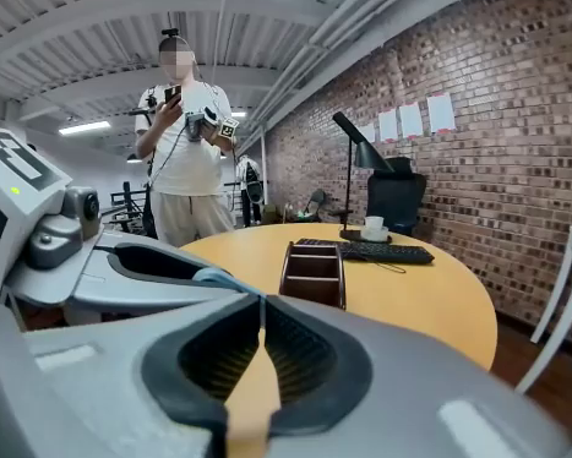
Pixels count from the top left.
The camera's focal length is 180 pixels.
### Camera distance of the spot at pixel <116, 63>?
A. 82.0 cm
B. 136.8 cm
B

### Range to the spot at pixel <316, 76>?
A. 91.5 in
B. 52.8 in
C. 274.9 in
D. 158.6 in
A

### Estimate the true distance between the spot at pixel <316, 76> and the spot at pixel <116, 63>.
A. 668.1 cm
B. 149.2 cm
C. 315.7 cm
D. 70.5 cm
C

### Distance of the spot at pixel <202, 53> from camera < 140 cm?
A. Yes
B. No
B

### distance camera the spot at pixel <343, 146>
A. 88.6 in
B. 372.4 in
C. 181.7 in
A

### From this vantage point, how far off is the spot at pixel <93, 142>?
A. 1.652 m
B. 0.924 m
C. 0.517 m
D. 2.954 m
D

